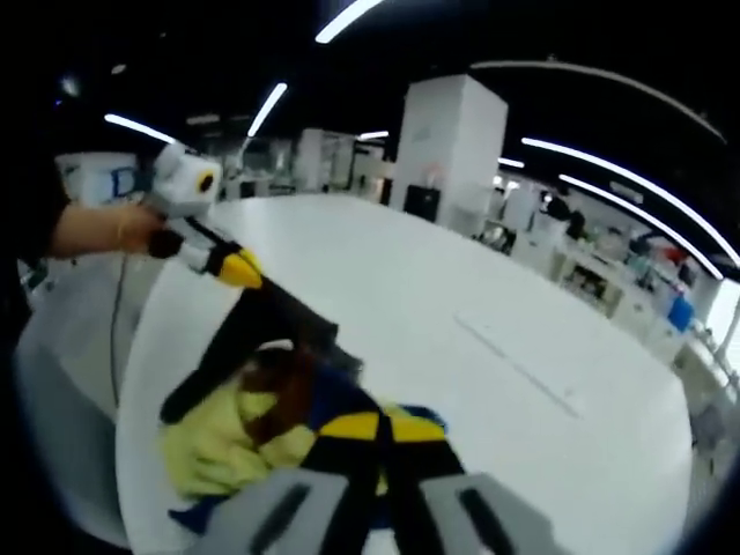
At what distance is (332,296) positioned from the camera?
45.7cm

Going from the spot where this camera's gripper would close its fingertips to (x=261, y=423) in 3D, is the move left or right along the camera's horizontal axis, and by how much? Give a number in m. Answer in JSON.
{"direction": "left", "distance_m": 0.114}

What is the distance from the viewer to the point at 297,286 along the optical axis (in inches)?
18.43

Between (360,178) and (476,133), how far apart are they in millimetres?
3913

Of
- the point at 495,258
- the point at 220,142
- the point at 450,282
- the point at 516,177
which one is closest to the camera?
the point at 450,282

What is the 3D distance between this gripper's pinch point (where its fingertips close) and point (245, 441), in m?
0.149

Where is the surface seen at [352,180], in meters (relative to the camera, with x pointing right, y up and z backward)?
(-0.716, 3.127, -5.809)

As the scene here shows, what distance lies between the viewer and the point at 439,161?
239.5 cm

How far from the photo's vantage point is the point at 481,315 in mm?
477

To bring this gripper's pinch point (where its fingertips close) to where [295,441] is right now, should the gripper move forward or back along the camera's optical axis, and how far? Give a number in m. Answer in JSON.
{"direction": "forward", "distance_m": 0.040}

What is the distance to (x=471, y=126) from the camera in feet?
7.090

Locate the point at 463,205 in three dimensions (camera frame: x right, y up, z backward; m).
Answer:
(0.965, 1.094, -2.536)

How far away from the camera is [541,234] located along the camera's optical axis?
6.009 ft

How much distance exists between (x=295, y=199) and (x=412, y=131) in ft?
6.860

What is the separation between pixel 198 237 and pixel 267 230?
2.090 ft

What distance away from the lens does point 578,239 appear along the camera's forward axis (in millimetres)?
3510

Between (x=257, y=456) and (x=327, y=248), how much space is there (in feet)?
1.970

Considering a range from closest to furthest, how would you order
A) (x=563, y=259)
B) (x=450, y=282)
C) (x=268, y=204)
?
(x=450, y=282) → (x=268, y=204) → (x=563, y=259)

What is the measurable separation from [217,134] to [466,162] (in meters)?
5.410

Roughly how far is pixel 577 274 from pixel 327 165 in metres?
6.071

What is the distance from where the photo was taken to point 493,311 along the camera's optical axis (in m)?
0.496

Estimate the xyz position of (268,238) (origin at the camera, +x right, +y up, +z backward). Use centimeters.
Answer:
(-35.3, 19.6, -70.4)

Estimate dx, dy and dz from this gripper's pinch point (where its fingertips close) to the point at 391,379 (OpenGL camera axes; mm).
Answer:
(4, -47, -171)

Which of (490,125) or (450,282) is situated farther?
(490,125)

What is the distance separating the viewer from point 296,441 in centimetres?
16.7

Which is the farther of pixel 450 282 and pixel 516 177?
pixel 516 177
